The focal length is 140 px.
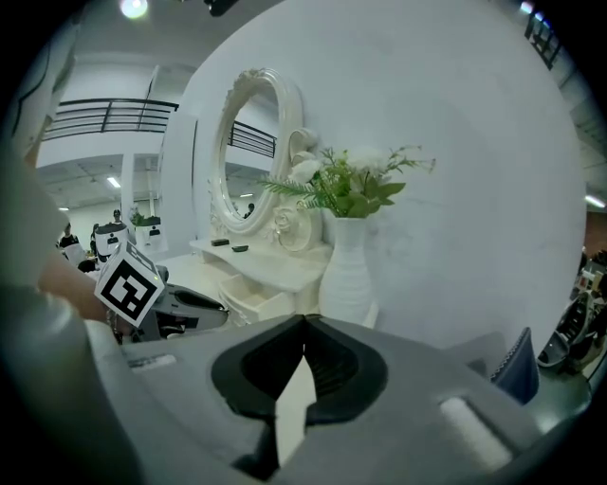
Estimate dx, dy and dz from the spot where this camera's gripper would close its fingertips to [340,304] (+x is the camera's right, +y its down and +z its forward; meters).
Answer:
(0.066, 0.048, 0.110)

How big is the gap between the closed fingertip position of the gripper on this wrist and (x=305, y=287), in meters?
0.150

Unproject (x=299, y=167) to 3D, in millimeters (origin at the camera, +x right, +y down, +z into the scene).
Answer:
(-7, -113, 200)

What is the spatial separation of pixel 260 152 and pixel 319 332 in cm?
57.3

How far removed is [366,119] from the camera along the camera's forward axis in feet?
0.786

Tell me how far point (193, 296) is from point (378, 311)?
1.293 ft

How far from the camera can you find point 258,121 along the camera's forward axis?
0.452 meters

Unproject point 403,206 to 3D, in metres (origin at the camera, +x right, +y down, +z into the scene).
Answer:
(0.197, -0.070, 0.246)

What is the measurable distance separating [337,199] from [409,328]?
338 mm

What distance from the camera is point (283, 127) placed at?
0.323m

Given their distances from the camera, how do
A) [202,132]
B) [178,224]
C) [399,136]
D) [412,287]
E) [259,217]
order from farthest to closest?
[178,224] → [202,132] → [259,217] → [412,287] → [399,136]

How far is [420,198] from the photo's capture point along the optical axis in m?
0.223

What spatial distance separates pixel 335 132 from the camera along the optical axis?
0.940 feet

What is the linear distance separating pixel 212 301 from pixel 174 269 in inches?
20.14

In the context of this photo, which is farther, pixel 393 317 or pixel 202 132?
pixel 202 132

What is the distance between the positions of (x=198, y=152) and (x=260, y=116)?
796 mm

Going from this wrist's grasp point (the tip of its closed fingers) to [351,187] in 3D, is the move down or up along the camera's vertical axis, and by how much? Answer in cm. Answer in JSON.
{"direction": "up", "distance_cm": 13.9}

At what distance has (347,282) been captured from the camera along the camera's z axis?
0.217 meters

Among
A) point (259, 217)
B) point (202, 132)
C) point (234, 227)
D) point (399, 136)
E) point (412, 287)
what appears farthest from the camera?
point (202, 132)

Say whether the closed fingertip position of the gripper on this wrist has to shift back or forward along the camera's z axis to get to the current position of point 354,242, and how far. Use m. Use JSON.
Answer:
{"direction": "forward", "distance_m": 0.112}

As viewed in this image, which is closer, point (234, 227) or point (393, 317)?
point (393, 317)

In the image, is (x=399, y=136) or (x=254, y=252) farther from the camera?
(x=254, y=252)

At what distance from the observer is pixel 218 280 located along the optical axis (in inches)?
17.17

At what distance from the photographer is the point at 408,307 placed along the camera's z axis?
263mm

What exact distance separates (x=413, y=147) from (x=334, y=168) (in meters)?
0.170

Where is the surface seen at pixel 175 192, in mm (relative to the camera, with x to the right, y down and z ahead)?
(-1044, -403, 901)

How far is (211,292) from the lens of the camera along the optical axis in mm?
369
